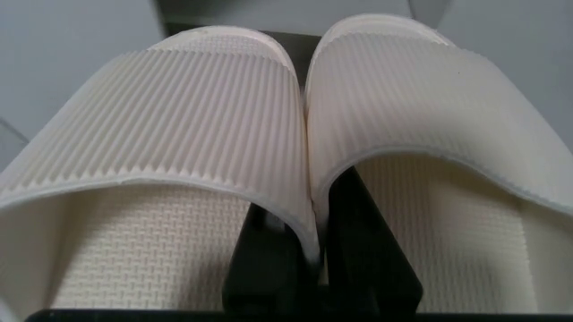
Prompt: Tell me the distance from the camera to the spot at (83, 71). Report lengths in mm. Just the number.
Response: 307

